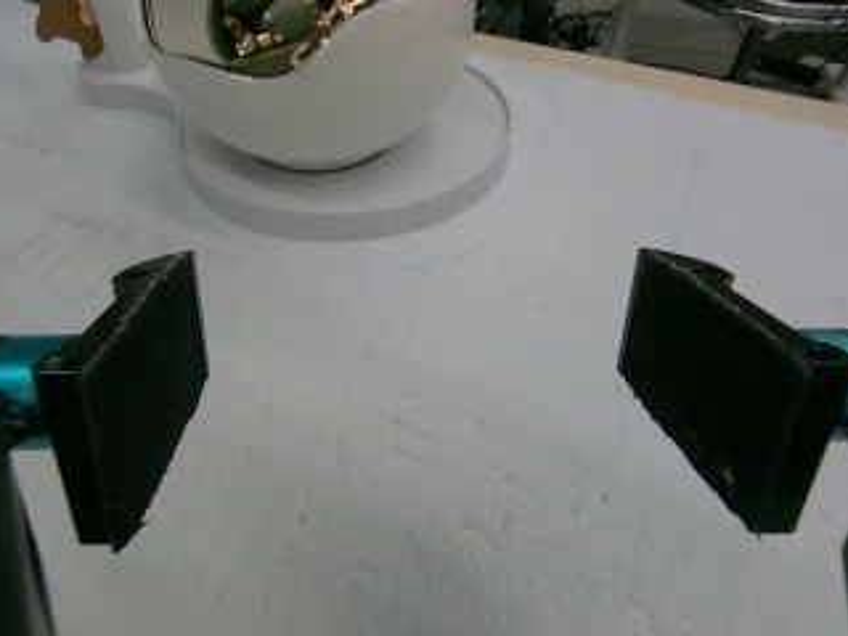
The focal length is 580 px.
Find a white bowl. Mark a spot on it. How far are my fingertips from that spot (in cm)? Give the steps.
Where the fingertips would meet: at (413, 351), depth ≈ 11.2 cm
White bowl: at (316, 117), depth ≈ 21.0 cm
Ahead = object depth - fingertip depth = 21.0 - 11.2 = 9.8 cm
Right of the fingertips ≈ -2.7 cm
Down from the fingertips ≈ -7.9 cm
Total distance = √(ahead² + right² + down²) = √(9.8² + (-2.7)² + (-7.9)²) = 12.9 cm
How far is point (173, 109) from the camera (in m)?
0.310
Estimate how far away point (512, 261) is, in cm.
23.2
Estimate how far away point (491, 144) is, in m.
0.269
